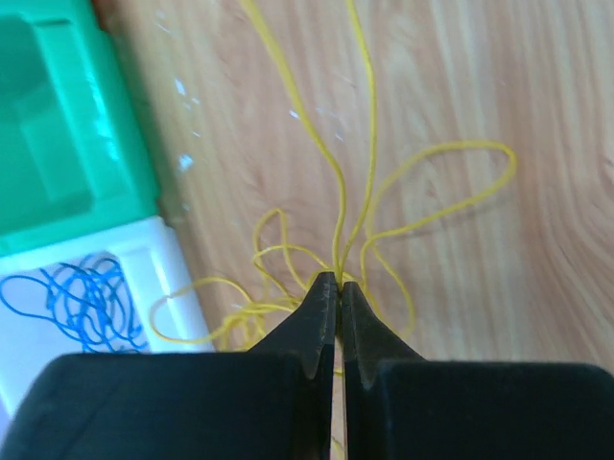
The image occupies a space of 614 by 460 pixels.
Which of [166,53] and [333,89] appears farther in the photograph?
[166,53]

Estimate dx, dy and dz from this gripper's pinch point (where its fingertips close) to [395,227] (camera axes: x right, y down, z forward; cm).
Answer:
(2.8, -2.1, 3.4)

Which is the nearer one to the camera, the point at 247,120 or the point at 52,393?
the point at 52,393

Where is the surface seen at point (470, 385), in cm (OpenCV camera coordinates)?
(1.3, 1.3, 3.2)

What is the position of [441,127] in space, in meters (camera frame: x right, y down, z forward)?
(0.053, -0.040, 0.159)

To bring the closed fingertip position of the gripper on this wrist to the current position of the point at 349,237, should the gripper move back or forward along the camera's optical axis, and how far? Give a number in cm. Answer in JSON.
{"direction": "forward", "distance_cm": 5.0}

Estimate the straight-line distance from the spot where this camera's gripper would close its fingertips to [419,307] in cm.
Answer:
5.8

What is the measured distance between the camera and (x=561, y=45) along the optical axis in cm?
12.9

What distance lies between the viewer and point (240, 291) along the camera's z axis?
0.841 feet

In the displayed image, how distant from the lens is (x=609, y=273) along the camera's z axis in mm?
138

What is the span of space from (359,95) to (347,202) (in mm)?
48

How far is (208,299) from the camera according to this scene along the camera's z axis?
27.6 centimetres

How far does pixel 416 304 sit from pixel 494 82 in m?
0.099

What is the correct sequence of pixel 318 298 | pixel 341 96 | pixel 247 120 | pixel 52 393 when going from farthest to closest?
pixel 247 120 → pixel 341 96 → pixel 318 298 → pixel 52 393

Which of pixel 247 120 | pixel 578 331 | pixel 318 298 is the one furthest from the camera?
pixel 247 120

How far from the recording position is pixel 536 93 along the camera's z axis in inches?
5.38

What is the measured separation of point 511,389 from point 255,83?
0.198 metres

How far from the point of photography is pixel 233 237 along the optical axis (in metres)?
0.245

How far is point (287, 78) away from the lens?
194 mm

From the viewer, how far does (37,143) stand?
342 mm

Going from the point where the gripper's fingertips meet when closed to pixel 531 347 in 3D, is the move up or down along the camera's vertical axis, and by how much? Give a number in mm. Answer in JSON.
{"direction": "down", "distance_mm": 28}

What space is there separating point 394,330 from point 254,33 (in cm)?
15.6

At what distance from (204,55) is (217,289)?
0.451 feet

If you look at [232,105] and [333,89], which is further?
[232,105]

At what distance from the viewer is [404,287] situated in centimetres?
18.9

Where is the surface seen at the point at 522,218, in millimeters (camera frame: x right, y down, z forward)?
(82, -5, 151)

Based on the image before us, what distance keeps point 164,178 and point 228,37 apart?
0.100 m
